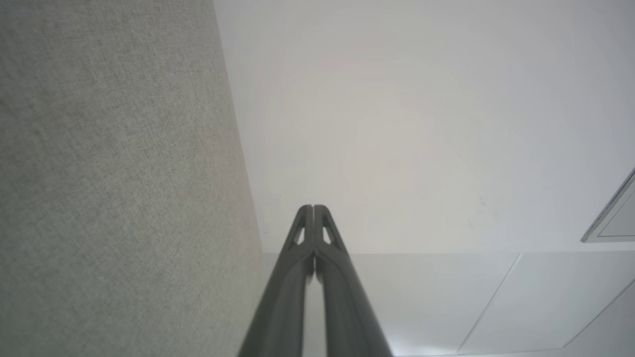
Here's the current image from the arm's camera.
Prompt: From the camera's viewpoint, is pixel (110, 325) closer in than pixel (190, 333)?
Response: Yes

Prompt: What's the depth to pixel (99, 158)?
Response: 133 mm

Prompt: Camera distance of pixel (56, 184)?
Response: 111 mm

